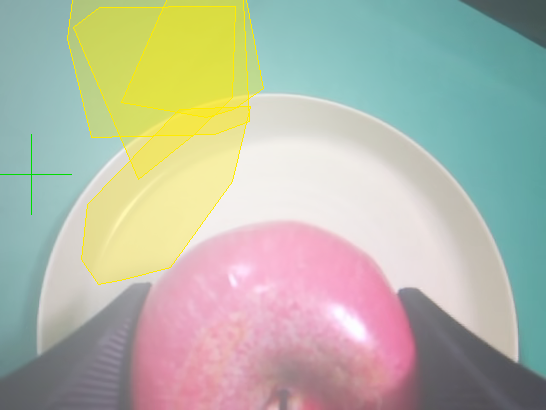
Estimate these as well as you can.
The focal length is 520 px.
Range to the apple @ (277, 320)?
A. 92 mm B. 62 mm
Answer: A
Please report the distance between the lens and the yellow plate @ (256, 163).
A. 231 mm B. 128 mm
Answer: A
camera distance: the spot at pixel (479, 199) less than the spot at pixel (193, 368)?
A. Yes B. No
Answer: B
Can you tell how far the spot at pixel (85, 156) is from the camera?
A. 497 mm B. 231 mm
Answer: B
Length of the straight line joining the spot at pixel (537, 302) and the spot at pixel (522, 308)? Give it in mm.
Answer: 9 mm
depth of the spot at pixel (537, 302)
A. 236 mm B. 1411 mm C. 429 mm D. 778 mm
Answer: A
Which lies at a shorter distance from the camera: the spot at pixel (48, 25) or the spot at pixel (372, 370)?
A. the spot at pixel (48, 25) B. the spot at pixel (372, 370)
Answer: B
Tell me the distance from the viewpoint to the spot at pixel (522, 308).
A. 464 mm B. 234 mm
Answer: B
